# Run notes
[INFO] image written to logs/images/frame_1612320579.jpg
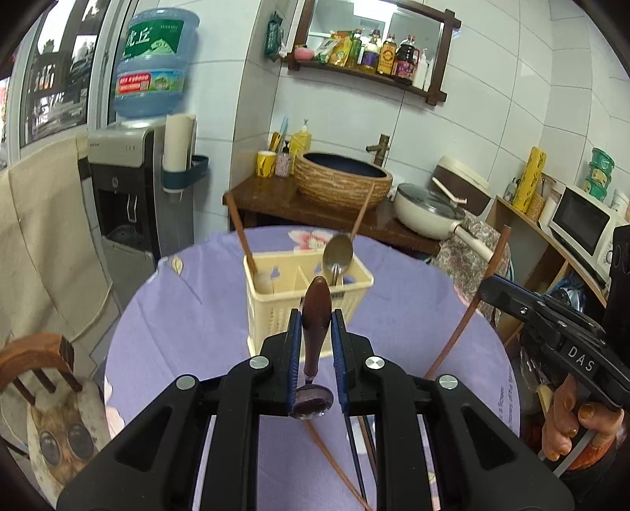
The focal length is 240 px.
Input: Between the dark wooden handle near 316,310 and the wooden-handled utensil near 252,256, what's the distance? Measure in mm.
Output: 177
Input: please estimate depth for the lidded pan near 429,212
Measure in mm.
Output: 724
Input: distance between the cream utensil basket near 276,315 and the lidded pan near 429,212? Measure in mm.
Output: 664
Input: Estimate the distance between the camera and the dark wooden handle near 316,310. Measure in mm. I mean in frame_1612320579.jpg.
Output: 114
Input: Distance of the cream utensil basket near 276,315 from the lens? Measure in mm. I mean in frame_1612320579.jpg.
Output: 249
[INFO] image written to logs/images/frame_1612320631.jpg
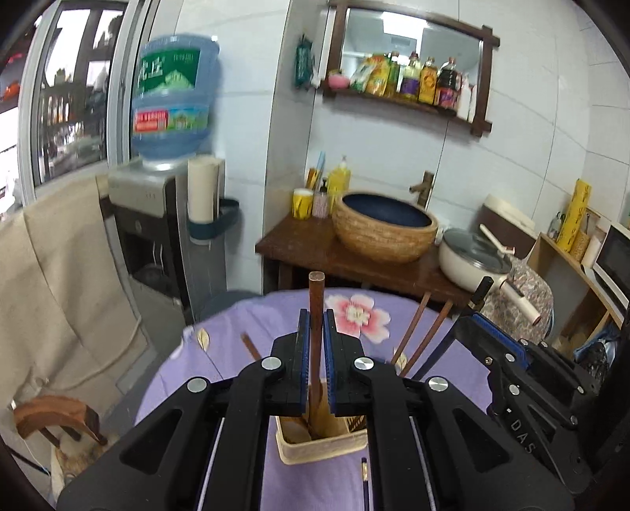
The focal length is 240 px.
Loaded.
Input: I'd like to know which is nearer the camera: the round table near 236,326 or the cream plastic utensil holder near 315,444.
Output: cream plastic utensil holder
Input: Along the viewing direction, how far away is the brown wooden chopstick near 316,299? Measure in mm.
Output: 114
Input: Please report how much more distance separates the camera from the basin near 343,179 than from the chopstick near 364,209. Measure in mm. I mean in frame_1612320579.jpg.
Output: 418
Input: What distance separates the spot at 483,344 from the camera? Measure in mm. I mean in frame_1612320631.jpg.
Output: 113
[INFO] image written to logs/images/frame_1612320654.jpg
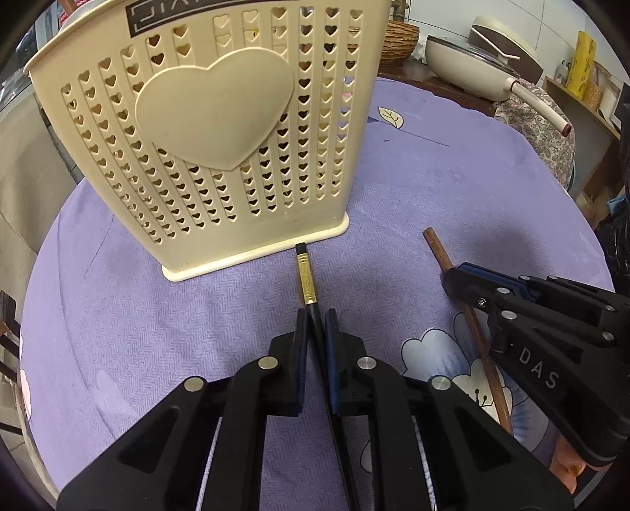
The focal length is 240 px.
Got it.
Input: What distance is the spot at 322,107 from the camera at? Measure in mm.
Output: 80
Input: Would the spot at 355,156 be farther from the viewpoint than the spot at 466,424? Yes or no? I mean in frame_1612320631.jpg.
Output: yes
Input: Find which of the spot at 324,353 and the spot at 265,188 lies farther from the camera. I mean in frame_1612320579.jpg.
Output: spot at 265,188
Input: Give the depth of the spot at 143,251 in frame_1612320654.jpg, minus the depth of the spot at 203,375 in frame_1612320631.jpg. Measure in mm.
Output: -201
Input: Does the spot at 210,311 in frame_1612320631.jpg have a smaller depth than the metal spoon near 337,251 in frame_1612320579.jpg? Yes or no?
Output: no
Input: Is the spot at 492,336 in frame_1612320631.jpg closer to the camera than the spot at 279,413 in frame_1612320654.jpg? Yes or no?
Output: no
